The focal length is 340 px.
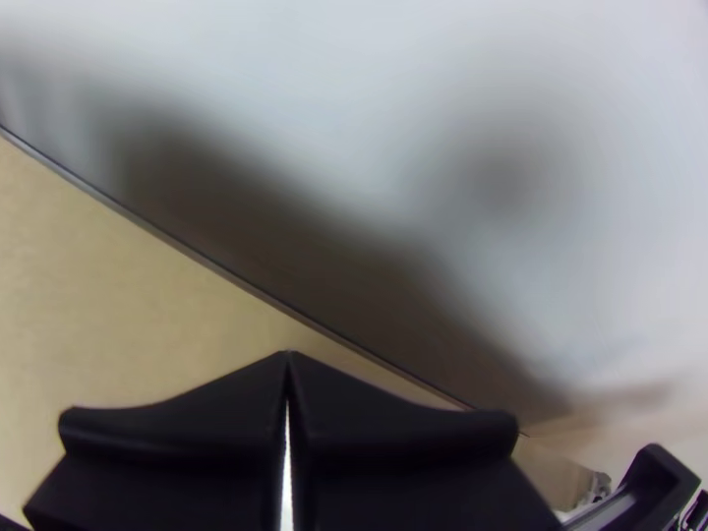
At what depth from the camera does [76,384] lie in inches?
4.21

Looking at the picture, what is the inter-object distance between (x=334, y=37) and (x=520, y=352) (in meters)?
0.561

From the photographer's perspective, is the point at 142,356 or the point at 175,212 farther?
the point at 175,212

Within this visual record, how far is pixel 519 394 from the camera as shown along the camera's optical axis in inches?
27.46

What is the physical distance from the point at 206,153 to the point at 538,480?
58.1 cm

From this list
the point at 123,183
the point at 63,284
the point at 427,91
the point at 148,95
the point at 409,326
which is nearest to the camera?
the point at 63,284

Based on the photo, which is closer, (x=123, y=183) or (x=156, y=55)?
(x=156, y=55)

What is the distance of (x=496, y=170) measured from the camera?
0.977 feet

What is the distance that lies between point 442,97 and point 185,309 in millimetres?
252

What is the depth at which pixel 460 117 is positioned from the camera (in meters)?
0.266

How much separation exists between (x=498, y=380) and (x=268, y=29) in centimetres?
72.3

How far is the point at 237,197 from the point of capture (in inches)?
16.21

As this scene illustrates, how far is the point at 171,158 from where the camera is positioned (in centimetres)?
37.7

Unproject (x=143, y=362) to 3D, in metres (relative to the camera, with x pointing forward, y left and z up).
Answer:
(0.132, 0.097, -0.046)

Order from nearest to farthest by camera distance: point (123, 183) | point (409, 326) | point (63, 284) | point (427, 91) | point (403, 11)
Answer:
point (63, 284)
point (403, 11)
point (427, 91)
point (123, 183)
point (409, 326)

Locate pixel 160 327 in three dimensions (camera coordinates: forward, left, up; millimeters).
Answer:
(143, 93, -31)

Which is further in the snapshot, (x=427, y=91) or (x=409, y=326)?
(x=409, y=326)

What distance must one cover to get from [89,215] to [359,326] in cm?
51.2

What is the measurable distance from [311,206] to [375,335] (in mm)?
313

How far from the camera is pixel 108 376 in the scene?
119 millimetres

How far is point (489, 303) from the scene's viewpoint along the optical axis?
1.519ft

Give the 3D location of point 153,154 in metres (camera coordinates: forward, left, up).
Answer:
(0.376, 0.258, 0.151)

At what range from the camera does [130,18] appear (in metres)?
0.220
